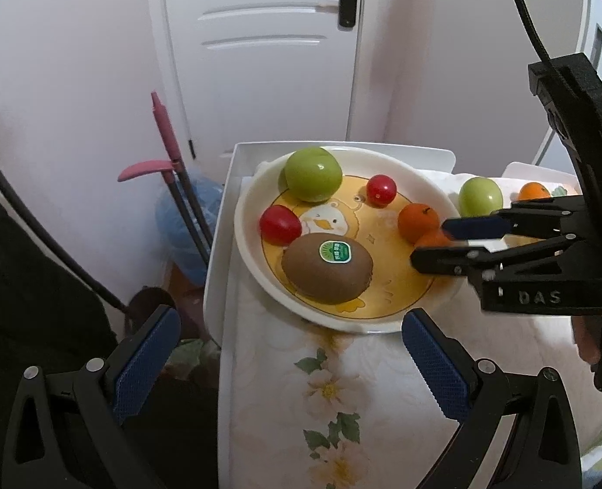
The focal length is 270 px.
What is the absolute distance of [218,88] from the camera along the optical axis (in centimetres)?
94.2

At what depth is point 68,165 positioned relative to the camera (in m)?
0.422

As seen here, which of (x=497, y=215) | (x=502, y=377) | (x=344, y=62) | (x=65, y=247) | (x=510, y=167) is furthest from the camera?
(x=344, y=62)

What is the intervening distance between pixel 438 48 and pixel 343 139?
66.5 cm

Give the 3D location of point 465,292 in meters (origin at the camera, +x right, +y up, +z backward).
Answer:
(0.148, -0.045, -0.205)

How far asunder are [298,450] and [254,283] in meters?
0.126

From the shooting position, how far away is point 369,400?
0.504 ft

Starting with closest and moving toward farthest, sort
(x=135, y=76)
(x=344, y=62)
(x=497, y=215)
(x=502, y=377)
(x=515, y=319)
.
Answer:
(x=502, y=377) → (x=497, y=215) → (x=515, y=319) → (x=135, y=76) → (x=344, y=62)

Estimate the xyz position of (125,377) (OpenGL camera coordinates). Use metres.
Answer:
(-0.053, -0.041, -0.061)

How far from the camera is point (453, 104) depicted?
0.617 metres

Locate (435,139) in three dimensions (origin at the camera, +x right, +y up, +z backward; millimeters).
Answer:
(453, 344, -762)

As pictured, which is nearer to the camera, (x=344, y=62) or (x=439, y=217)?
(x=439, y=217)

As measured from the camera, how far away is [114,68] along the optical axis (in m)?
0.515

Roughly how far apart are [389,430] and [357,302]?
0.327ft

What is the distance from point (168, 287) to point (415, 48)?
134.5cm

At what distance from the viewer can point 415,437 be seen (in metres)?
0.135

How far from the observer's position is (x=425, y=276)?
0.209 meters

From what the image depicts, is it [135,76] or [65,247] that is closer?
[65,247]

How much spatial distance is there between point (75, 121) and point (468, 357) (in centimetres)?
76.8

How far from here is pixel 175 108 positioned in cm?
97.4

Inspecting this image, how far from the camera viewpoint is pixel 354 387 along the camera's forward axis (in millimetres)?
160

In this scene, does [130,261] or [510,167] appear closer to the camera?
[510,167]

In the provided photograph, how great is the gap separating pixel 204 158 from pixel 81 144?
791 mm
